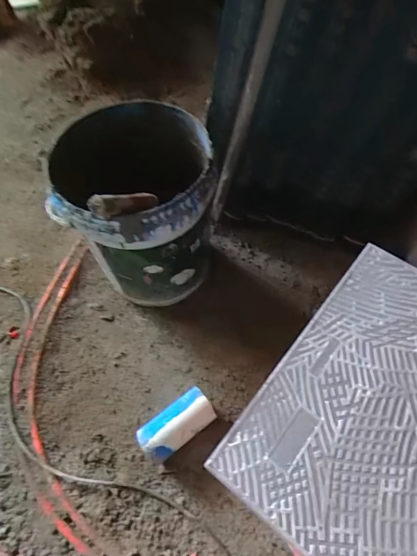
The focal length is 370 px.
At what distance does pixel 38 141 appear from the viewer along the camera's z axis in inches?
44.50

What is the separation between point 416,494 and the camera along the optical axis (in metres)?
0.402

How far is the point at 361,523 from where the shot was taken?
1.281 ft

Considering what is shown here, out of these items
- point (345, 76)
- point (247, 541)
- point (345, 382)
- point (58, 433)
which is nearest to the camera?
point (345, 382)

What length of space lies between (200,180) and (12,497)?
2.281ft

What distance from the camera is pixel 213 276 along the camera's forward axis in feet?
3.138

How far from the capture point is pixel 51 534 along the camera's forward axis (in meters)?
0.675

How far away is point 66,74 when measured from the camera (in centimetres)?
120.1

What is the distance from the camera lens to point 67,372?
0.828 meters

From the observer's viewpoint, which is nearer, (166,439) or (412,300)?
(412,300)

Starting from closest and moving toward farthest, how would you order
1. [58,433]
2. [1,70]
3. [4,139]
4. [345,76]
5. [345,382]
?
1. [345,382]
2. [345,76]
3. [58,433]
4. [4,139]
5. [1,70]

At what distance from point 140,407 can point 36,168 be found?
2.499ft

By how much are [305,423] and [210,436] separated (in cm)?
36.5

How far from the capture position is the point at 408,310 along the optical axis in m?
0.516

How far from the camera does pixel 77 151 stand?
0.690 metres

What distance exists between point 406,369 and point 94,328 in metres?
0.668

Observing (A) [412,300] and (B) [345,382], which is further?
(A) [412,300]

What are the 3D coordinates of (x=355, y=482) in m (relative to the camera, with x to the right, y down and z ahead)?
(0.165, 0.229, 0.411)

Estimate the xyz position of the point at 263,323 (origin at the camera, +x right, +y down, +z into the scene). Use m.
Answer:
(0.137, 0.114, 0.909)

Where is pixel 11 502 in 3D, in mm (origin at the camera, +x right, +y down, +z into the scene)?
(-376, 430, 701)

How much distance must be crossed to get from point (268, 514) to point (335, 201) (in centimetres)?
65.0

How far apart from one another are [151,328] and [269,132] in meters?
0.507

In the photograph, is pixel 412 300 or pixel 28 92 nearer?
pixel 412 300
